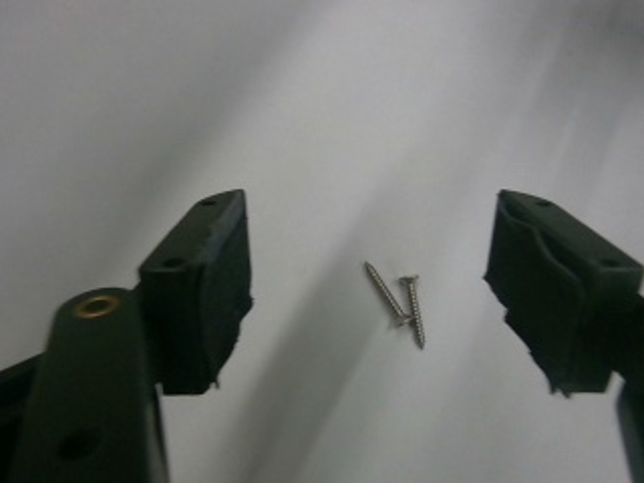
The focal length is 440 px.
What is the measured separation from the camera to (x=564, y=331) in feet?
0.247

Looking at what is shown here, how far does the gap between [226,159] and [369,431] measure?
10.1cm

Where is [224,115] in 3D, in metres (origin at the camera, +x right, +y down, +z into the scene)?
(-0.035, -0.045, 0.157)

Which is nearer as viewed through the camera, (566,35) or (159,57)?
(159,57)

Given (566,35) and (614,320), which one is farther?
(566,35)

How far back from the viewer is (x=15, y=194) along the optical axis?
13.7cm

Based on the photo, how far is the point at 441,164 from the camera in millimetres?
166

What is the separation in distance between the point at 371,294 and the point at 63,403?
4.06 inches

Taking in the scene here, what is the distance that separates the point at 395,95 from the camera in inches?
6.78

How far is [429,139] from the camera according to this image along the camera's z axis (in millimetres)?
169

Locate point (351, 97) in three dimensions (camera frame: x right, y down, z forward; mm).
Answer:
(11, -56, 169)

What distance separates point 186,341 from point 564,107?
0.607ft

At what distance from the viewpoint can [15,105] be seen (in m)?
0.146

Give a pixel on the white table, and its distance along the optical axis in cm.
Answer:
[115,99], 15.2 cm

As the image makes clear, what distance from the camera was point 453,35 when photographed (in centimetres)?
18.7

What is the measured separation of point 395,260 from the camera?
151mm

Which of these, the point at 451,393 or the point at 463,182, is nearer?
the point at 451,393
